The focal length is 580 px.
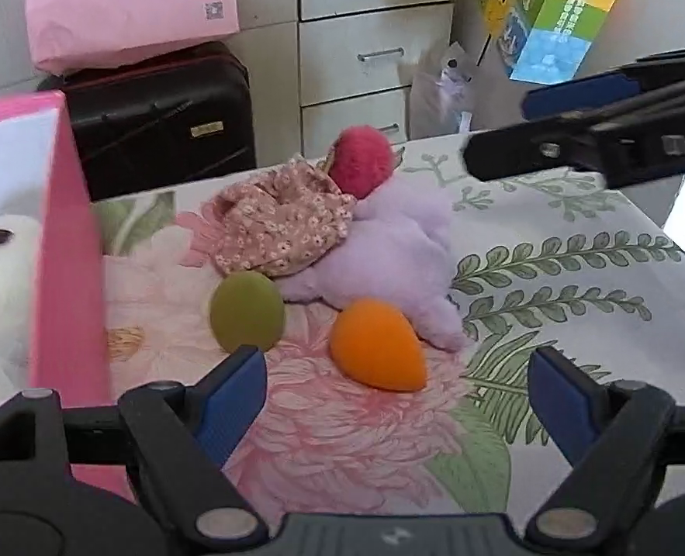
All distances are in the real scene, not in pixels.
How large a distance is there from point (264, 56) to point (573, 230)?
2.632 ft

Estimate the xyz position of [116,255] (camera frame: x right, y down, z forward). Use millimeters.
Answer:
(-146, -12, 355)

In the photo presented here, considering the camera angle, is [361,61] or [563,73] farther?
[361,61]

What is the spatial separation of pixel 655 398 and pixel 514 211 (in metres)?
0.320

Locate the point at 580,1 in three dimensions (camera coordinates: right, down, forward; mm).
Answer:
(316, -367, 664)

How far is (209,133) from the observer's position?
0.819 meters

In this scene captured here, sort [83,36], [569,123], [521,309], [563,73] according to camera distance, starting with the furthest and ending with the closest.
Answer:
[563,73] → [83,36] → [521,309] → [569,123]

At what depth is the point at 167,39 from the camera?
755 millimetres

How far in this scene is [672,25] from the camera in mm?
605

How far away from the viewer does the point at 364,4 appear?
1.022 meters

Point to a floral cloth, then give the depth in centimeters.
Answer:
(278, 224), 31.5 centimeters

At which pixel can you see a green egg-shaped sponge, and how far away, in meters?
(247,309), 0.287 meters

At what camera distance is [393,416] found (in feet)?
0.925

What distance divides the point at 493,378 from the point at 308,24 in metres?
0.898

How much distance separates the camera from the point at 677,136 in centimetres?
13.9

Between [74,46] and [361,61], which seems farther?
[361,61]

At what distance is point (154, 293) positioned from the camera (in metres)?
0.333

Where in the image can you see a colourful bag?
(549,6)

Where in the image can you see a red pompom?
(359, 160)

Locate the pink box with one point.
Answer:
(68,224)

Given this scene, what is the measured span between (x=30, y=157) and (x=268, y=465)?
21.7 centimetres

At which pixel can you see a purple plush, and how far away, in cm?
(386, 246), 31.4 cm

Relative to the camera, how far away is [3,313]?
25.2 cm
